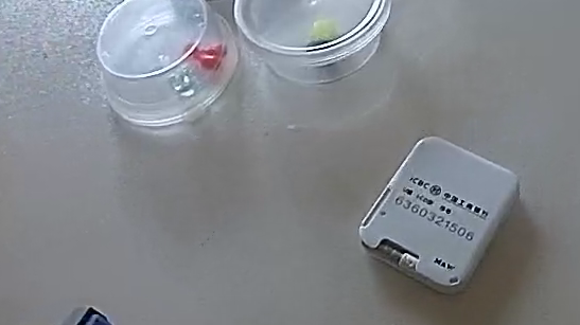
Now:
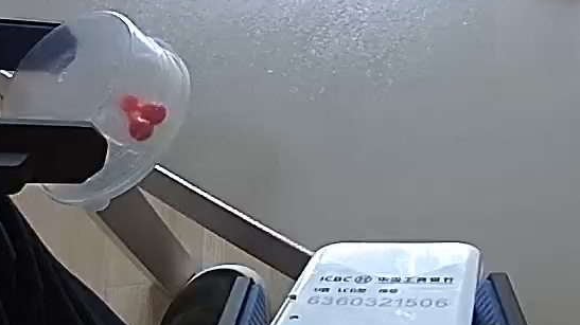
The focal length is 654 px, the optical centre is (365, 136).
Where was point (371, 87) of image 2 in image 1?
[15, 195]
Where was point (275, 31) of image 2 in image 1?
out of view
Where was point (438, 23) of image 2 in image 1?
[83, 100]
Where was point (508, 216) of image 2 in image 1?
out of view
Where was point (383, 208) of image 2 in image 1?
out of view
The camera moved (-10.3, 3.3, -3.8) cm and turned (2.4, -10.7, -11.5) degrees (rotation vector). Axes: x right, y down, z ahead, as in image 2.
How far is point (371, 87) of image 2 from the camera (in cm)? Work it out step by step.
Match in image 1: (15, 195)
Lens distortion: too large to triangulate
Depth by eye ≈ 30.0 cm
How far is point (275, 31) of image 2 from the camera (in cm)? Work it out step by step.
Match in image 1: out of view, so can't triangulate
Depth by eye ≈ 33.3 cm
